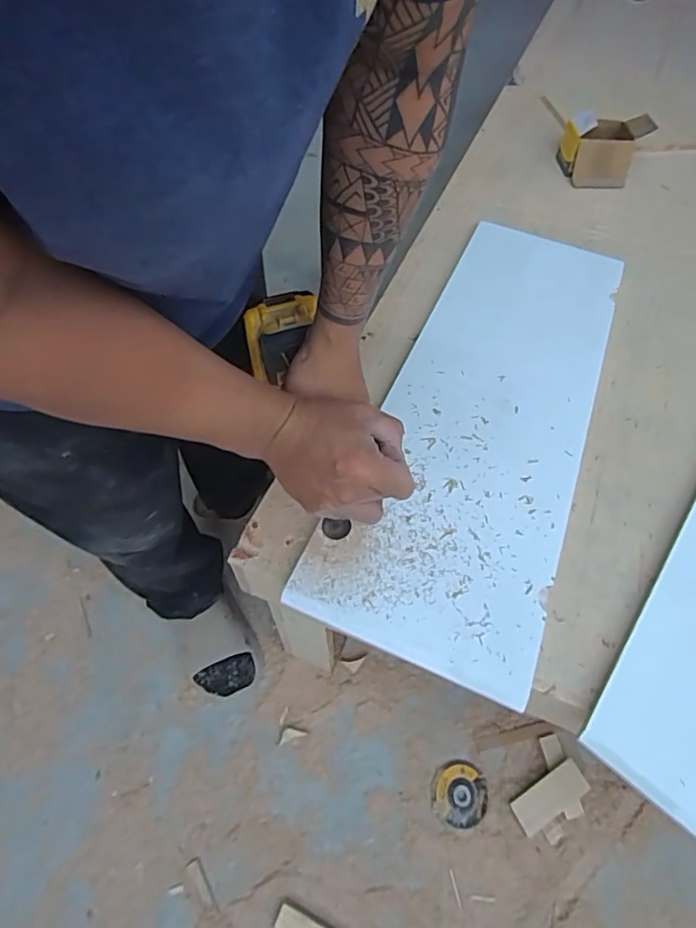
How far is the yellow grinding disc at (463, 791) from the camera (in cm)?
91.7
